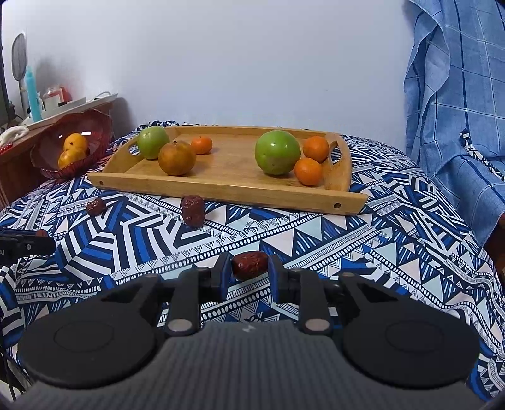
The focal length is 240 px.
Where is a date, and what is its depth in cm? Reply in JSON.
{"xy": [248, 265], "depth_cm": 14.4}
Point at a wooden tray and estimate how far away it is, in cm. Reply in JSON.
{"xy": [228, 174], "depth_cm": 31.6}
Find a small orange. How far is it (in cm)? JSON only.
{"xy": [316, 148], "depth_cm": 33.1}
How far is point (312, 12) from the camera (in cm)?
46.4
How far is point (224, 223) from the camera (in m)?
0.242
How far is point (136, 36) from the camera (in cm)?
57.3
